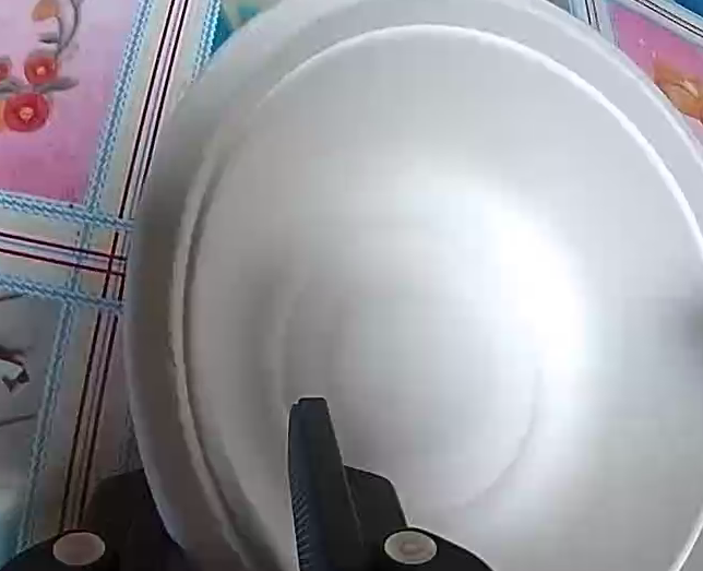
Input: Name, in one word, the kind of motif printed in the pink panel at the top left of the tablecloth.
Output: Floral
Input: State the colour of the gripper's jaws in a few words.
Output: Black
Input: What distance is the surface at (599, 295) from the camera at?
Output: 15.8 centimeters.
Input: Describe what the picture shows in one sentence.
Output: A black gripper reaches over a large, round, shiny whitish-silver dish resting on a colourful patterned tablecloth.
